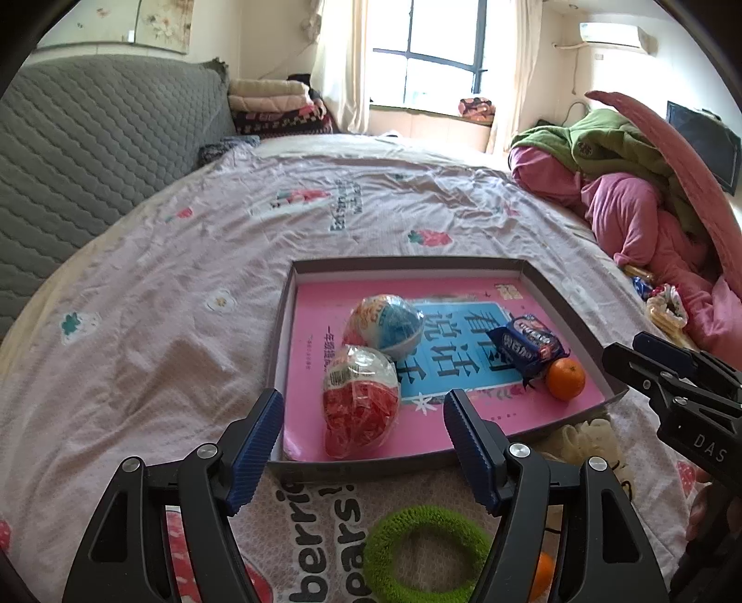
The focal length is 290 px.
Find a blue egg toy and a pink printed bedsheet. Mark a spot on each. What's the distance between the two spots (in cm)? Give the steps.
Blue egg toy: pixel (387, 325), depth ≈ 20.4 cm
Pink printed bedsheet: pixel (153, 320), depth ≈ 24.4 cm
Offset across the image ≈ 24.2 cm
Depth offset = 24.4 − 20.4 = 4.0 cm
Total distance = √(offset across the image² + depth offset²) = √(24.2² + 4.0²) = 24.5 cm
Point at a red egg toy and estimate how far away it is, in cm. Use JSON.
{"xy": [360, 401], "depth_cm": 15.6}
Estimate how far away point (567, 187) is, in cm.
67.4
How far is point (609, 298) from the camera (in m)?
0.344
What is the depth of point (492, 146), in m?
2.375
